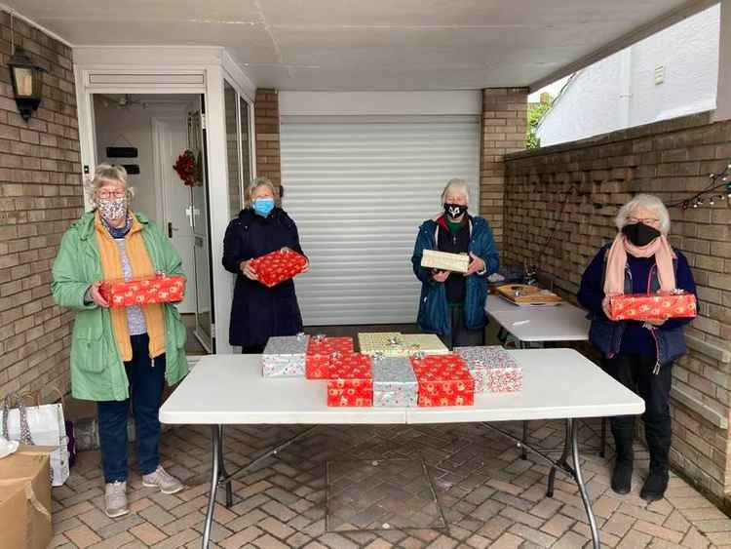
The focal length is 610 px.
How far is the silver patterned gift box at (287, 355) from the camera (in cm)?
297.7
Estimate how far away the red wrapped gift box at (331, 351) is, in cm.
297.5
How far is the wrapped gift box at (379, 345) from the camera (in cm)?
322.5
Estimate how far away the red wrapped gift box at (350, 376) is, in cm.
259.0
